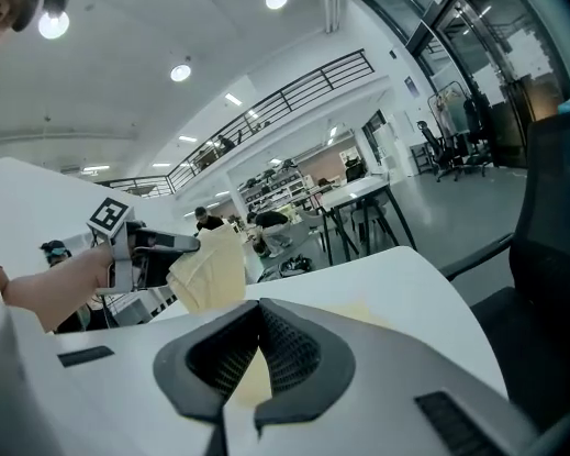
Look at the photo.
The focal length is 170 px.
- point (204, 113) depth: 5.66 m.
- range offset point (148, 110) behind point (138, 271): 3.54 m.
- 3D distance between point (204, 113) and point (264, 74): 3.31 m.
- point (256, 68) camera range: 3.85 m.
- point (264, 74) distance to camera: 3.96 m.
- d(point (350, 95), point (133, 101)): 6.60 m.
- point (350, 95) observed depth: 3.51 m.
